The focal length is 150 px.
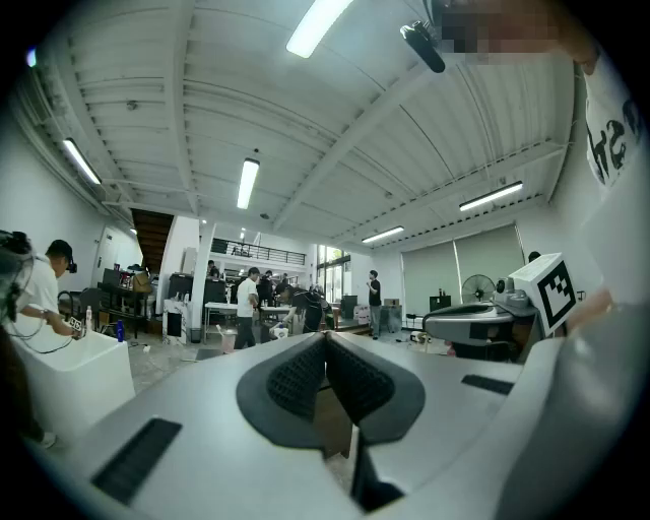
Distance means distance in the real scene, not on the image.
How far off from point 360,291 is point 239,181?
5175mm

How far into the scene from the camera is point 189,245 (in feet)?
13.23

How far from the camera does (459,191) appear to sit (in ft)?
6.97

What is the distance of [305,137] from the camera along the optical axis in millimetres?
1681

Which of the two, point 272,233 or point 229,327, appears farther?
point 272,233

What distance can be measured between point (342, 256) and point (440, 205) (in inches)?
148.80

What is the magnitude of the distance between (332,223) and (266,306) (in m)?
2.77

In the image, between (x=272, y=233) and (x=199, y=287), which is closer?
(x=199, y=287)

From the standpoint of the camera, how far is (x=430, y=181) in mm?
2284

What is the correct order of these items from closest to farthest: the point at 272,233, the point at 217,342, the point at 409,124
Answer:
the point at 409,124, the point at 217,342, the point at 272,233

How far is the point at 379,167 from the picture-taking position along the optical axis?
210.6 centimetres

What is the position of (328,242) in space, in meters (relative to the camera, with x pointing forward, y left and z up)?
(5.186, -0.134, 0.512)

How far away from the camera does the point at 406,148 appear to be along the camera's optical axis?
173.8 cm

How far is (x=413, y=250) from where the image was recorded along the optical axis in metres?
5.03

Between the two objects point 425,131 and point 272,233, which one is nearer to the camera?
point 425,131

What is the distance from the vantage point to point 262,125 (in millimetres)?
1456

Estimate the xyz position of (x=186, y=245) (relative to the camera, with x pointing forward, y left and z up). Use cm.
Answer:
(377.3, 421.0, 36.7)

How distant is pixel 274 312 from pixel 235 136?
3.57 meters

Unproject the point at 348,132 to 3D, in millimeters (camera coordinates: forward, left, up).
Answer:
(1507, -284, 1464)

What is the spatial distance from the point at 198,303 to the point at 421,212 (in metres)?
5.61

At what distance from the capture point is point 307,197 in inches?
117.70

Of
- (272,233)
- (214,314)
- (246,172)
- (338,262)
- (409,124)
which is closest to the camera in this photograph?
(409,124)

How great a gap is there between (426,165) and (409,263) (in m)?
3.83
